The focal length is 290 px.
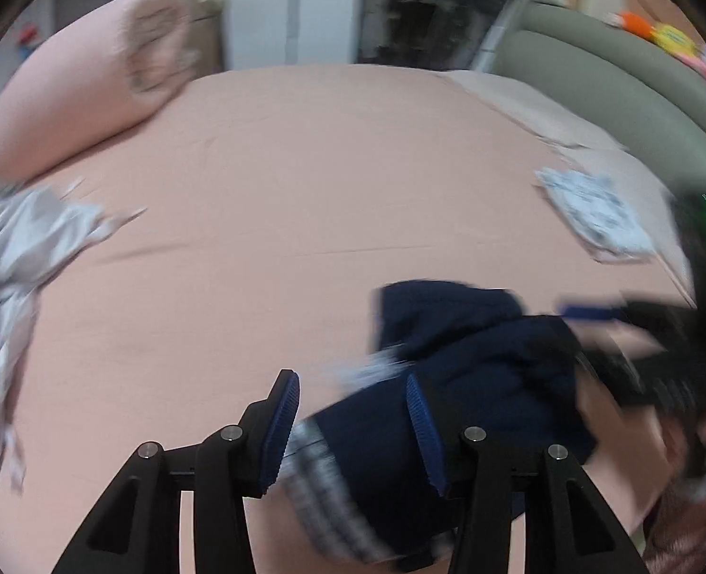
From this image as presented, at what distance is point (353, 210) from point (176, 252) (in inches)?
5.81

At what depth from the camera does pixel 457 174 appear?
29.9cm

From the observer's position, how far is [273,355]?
0.524 feet

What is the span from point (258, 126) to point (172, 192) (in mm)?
161

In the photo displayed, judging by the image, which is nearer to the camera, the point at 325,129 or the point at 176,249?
the point at 176,249

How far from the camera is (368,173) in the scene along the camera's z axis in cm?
27.8

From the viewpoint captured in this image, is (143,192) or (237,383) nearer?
(237,383)

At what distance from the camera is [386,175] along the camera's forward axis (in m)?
0.279

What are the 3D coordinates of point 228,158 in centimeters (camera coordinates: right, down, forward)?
(-13.5, -14.2, 28.0)

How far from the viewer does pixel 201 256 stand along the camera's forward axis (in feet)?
0.647

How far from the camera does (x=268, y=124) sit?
13.28 inches

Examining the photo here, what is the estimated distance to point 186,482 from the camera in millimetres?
59

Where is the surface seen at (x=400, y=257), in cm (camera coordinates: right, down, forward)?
(3.5, -2.2, 21.4)

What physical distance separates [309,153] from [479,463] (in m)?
0.311

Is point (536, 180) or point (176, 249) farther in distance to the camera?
point (536, 180)

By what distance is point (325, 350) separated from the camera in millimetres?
165

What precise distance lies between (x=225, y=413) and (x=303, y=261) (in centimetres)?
11.3

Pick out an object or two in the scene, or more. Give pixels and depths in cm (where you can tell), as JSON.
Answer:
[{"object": "crumpled grey-white garment", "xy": [19, 252]}, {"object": "folded white patterned garment", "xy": [592, 214]}, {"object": "grey-green headboard", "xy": [616, 90]}, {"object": "rolled pink quilt", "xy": [85, 76]}, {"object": "dark navy garment", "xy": [469, 371]}, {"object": "pink bed sheet", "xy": [308, 190], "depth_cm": 25.2}]
